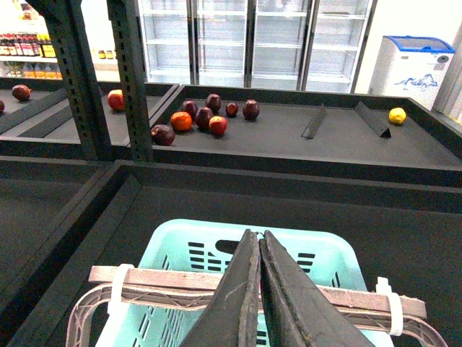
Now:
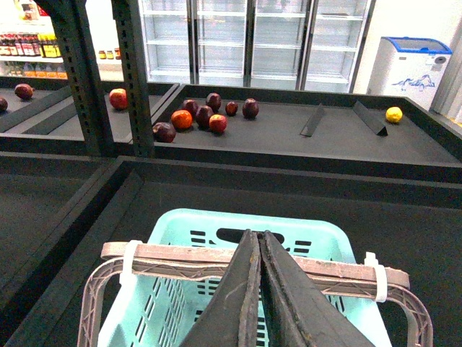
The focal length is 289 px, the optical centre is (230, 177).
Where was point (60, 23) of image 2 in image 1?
[55, 24]
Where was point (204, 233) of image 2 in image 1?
[203, 245]
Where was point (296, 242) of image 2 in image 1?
[299, 254]
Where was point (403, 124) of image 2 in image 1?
[407, 126]
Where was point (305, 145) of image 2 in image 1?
[307, 148]
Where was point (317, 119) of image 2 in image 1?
[319, 121]
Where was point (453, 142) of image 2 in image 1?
[459, 144]
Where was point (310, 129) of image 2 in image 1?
[312, 130]
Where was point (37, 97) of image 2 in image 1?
[34, 99]
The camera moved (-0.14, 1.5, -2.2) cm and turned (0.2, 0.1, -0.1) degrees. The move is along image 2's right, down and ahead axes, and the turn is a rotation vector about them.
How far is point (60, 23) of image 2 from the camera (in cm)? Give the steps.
Same point in image 1: (55, 24)
Lens distortion: small
With the camera's turn undone = (55, 24) rotated by (-0.2, -0.1, 0.1) degrees = (55, 25)
Parallax in x = 55 − 60 = -5 px, too small to triangulate
Depth by eye ≈ 67.7 cm
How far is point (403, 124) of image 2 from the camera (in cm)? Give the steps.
Same point in image 1: (407, 126)
Lens distortion: small
With the camera's turn undone = (407, 126) rotated by (-0.2, -0.1, 0.1) degrees = (406, 127)
Parallax in x = 406 − 403 = 3 px, too small to triangulate
Depth by eye ≈ 133.0 cm
